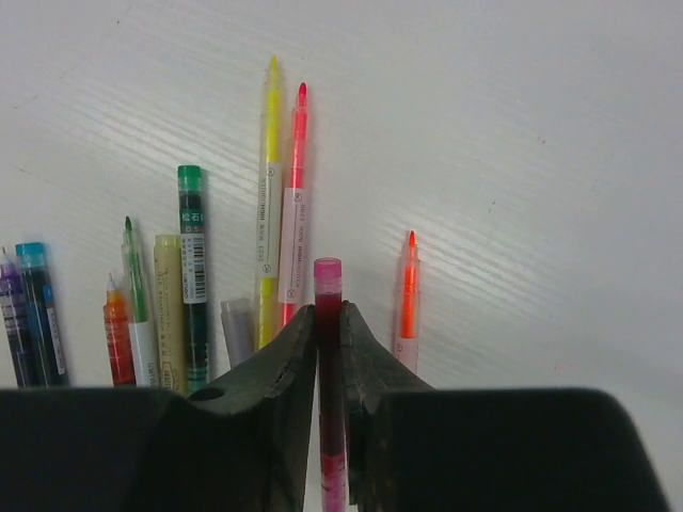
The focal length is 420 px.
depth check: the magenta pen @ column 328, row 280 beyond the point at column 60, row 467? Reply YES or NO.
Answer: YES
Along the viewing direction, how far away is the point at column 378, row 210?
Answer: 17.9 centimetres
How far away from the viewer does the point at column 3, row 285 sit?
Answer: 18.0 centimetres
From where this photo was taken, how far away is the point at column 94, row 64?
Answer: 17.8 centimetres
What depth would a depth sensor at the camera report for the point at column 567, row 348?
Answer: 18.1 centimetres
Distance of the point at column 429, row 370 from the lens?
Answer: 18.3 centimetres
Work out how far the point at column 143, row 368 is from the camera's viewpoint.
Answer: 18.0 centimetres
